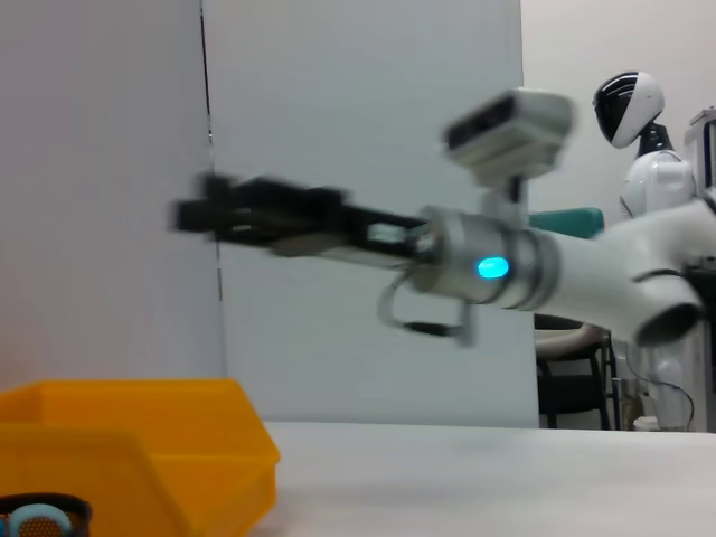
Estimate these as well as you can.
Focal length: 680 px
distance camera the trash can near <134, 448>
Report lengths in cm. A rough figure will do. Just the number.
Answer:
41
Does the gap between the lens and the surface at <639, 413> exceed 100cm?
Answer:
Yes.
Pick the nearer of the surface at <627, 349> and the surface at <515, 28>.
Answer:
surface at <515, 28>
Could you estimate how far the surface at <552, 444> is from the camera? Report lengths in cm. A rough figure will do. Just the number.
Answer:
73
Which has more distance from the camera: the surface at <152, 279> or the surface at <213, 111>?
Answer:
surface at <213, 111>
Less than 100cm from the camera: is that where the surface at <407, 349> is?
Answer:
Yes.
